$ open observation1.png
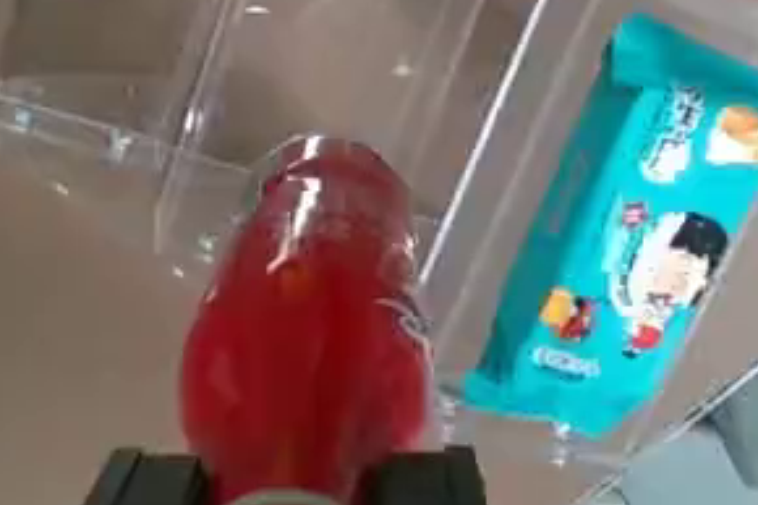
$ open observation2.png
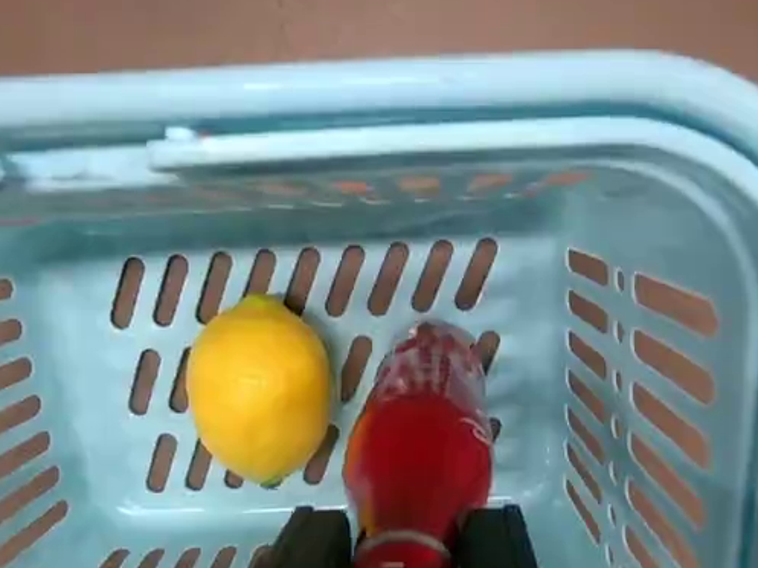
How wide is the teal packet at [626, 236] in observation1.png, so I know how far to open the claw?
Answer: 5.2 cm.
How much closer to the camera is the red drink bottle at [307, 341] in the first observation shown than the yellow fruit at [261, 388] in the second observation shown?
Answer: 9.6 cm.
